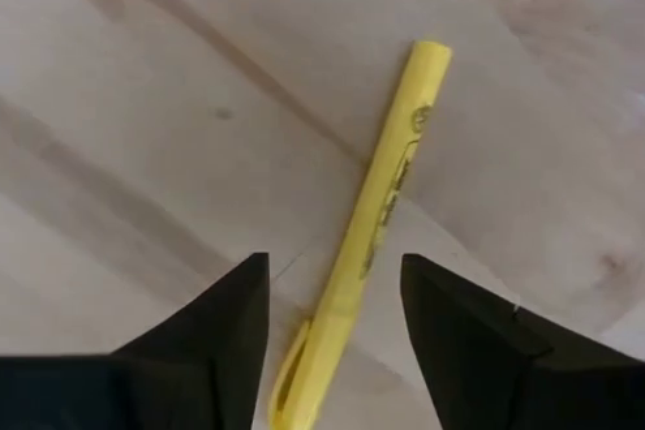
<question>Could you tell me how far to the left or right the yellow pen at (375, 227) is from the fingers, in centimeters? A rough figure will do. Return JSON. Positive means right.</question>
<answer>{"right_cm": 1}</answer>
